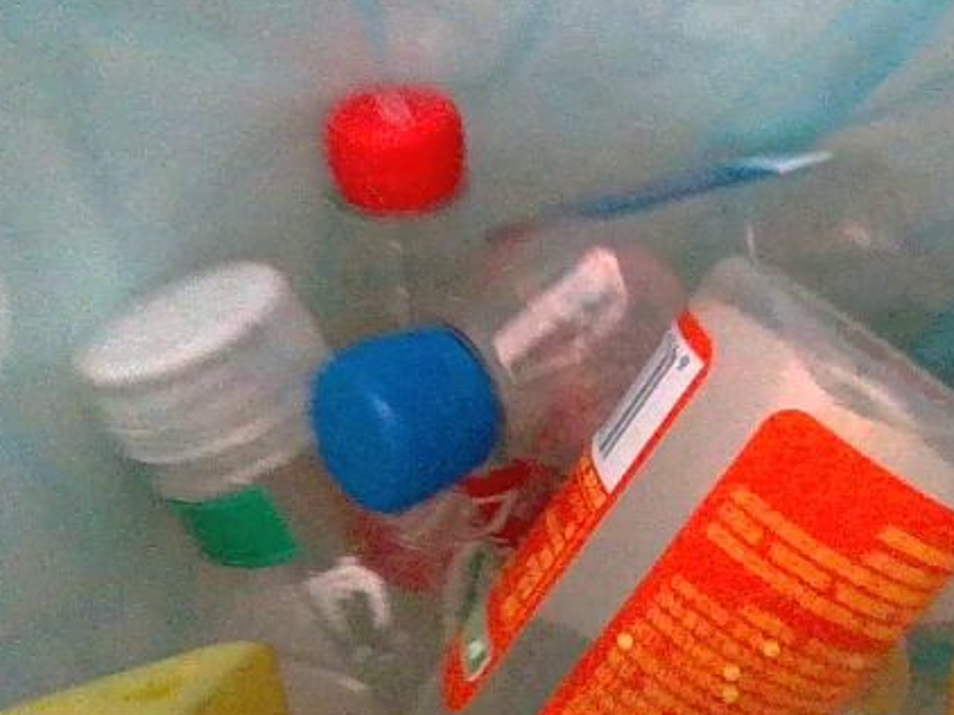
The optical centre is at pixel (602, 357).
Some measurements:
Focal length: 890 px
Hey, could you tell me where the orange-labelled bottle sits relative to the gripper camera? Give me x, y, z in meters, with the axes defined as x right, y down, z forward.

0.021, 0.039, 0.120

